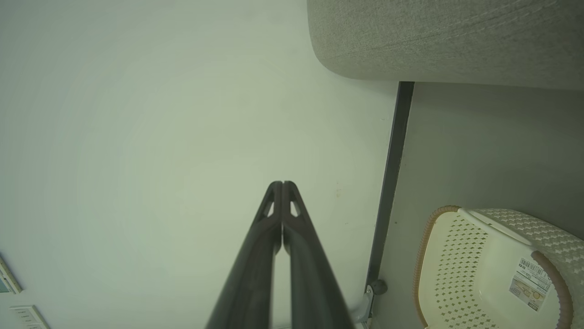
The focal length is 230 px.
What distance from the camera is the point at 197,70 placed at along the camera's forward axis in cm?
51.2

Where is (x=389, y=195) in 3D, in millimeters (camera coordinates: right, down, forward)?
(340, 53, 790)

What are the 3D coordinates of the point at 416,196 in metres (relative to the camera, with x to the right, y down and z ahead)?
(0.377, 0.048, 0.687)

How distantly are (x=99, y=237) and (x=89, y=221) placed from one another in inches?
2.25

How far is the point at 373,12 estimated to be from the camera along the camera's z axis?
22.2 cm

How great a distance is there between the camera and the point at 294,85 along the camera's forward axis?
581mm

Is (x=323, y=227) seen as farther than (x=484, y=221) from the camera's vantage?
Yes

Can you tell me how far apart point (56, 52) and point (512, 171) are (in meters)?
0.936

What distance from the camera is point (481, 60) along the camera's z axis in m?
0.162

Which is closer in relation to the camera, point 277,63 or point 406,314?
point 277,63

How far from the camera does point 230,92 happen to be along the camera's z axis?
0.550 metres

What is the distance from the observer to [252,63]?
53.7 centimetres

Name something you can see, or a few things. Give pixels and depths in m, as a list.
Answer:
- basket (492, 270): 0.460 m

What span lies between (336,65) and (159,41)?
38.2 centimetres

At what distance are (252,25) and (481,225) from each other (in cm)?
58.9

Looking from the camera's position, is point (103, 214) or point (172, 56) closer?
point (172, 56)

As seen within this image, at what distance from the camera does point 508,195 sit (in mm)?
425

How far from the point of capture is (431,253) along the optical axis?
0.474m
